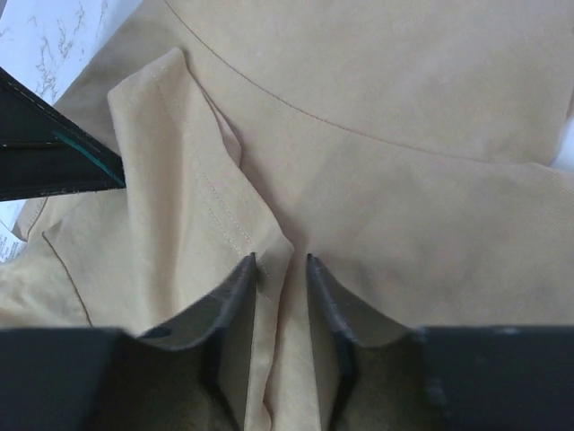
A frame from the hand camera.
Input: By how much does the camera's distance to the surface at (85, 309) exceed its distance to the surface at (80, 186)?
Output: 0.054 m
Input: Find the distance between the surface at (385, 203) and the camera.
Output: 0.143 m
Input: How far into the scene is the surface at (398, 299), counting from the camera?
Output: 0.139 m
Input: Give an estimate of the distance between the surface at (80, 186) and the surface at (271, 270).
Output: 0.105 m
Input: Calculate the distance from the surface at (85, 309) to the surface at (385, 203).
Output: 0.201 m
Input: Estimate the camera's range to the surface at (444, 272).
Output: 0.132 m
